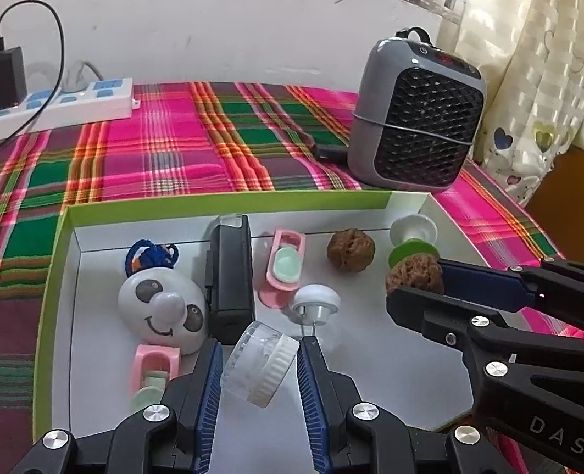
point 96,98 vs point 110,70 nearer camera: point 96,98
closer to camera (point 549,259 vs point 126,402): point 126,402
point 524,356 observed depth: 8.6 cm
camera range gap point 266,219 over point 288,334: 3.7 cm
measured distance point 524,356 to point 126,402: 15.3 cm
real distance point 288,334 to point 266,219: 7.0 cm
